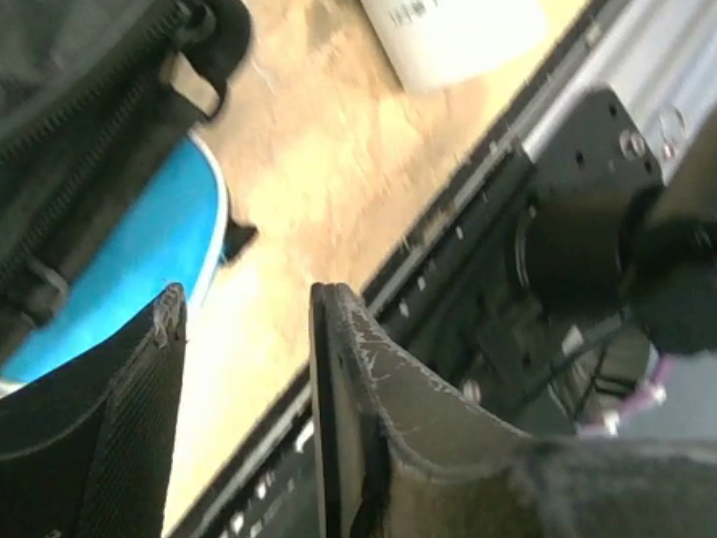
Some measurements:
Q1. How far off is the blue cover at pixel x=162, y=247 from whoever took this picture (centimeters)? Round it. Write numbers in words.
A1. twenty-four centimetres

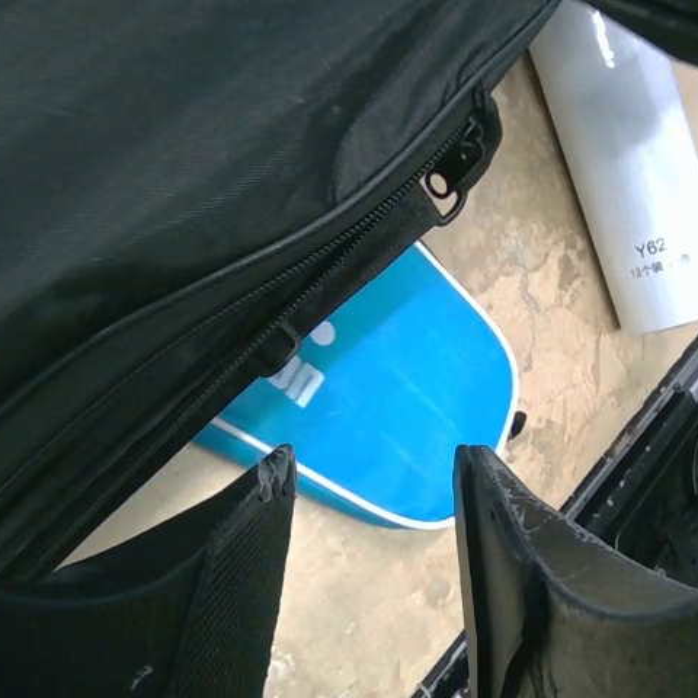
Q2. How far off is the blue cover at pixel x=396, y=388 from whoever took this picture (centimeters)? Round it. Write numbers in words.
A2. twenty-five centimetres

